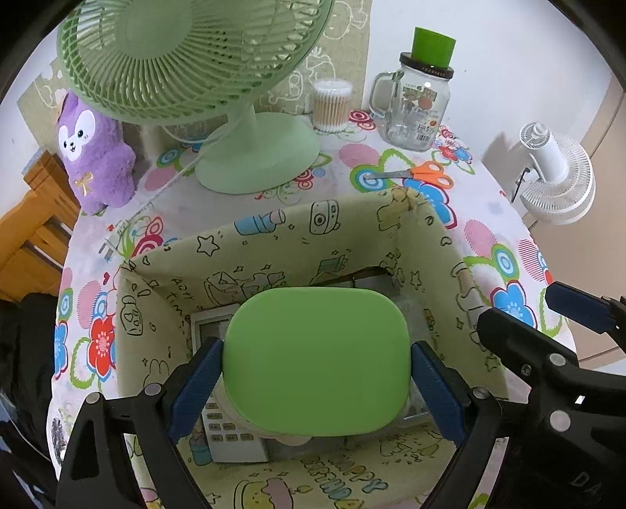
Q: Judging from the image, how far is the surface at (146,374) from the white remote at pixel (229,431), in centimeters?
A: 7.2 cm
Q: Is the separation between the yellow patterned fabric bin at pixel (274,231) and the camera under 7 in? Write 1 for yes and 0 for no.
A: 1
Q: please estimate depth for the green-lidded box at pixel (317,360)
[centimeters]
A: 10.3 cm
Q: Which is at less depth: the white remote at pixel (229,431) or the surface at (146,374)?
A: the surface at (146,374)
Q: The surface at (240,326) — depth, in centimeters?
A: 10.9 cm
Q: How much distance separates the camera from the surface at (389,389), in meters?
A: 0.098 m
